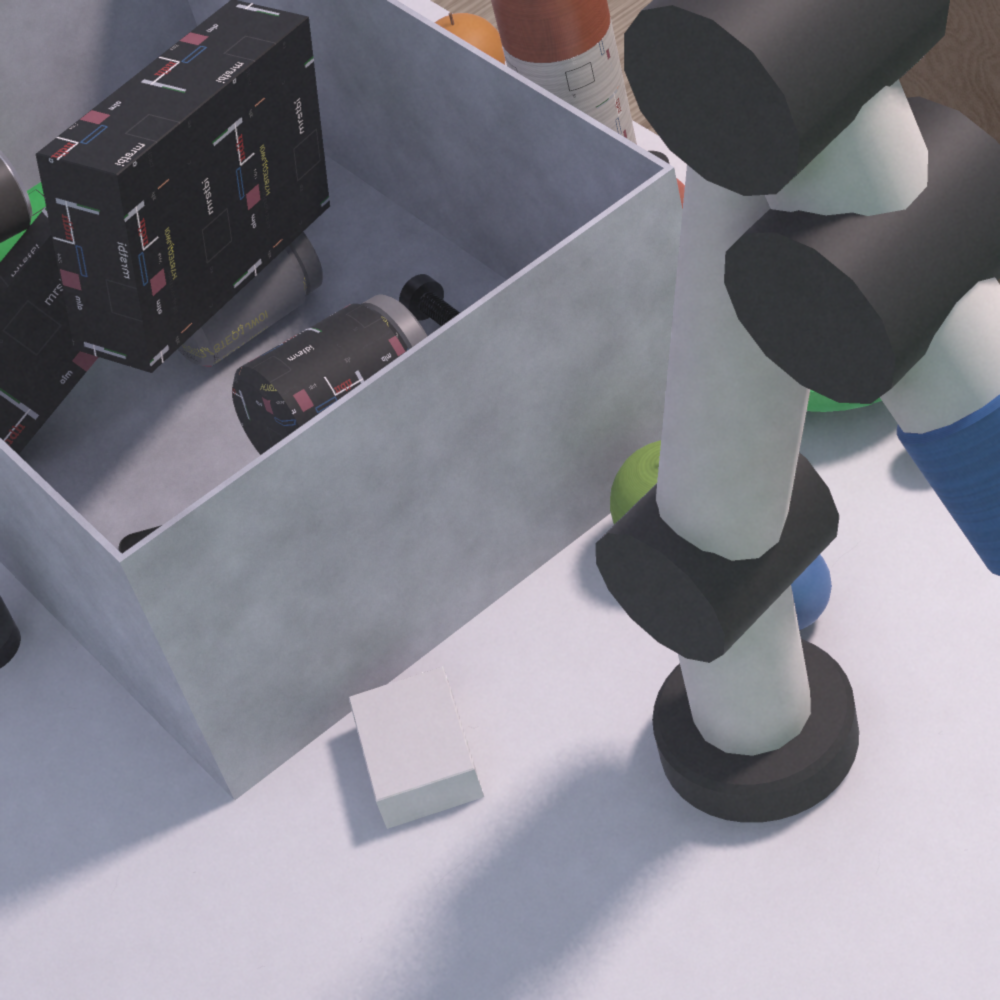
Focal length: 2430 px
the spot at pixel <63, 412> or the box located at <415, 747> nearer camera:
The box located at <415, 747>
depth reading for the spot at pixel <307, 817>:
1.43 metres
the spot at pixel <197, 265> distance to camera:
1.57 metres
range offset the spot at pixel <351, 217> behind the spot at pixel <214, 605>:
0.44 metres
farther object (the spot at pixel <317, 977> | the spot at pixel <171, 504>):
The spot at pixel <171, 504>
Euclidean the box located at <415, 747>–the spot at pixel <307, 817>:
0.08 metres
Euclidean the spot at pixel <197, 265>–the spot at pixel <351, 217>:
0.25 metres
